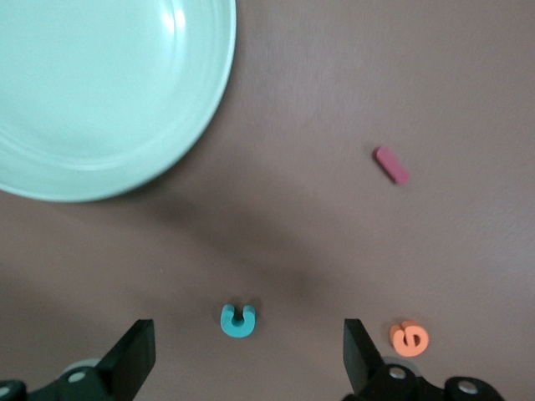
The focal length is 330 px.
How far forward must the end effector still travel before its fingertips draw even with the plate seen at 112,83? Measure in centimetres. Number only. 4.3
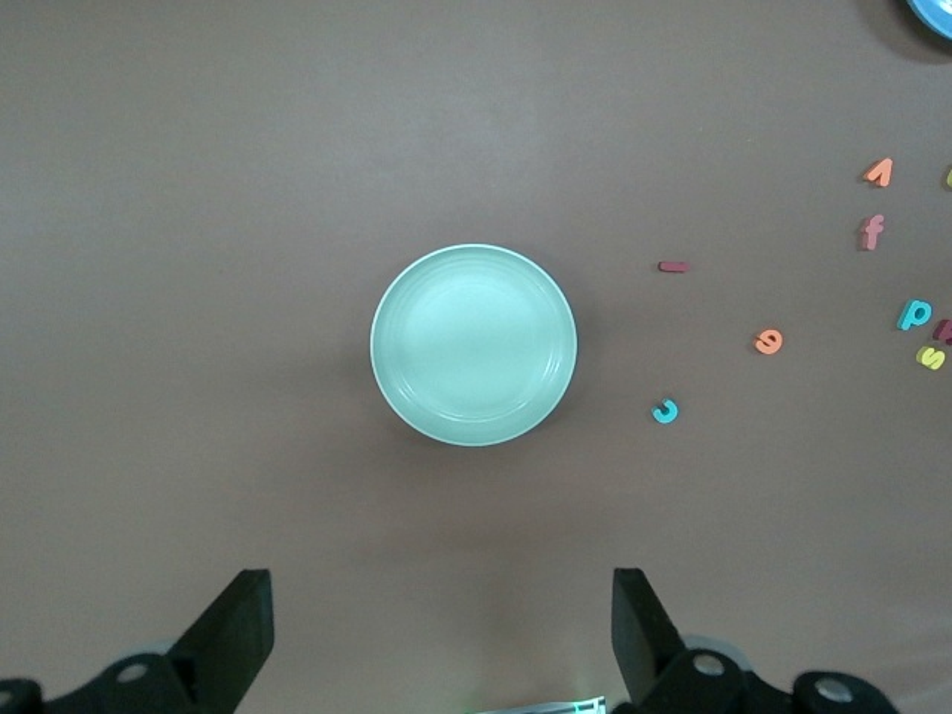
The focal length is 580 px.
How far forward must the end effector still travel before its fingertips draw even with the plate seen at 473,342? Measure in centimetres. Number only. 41.7
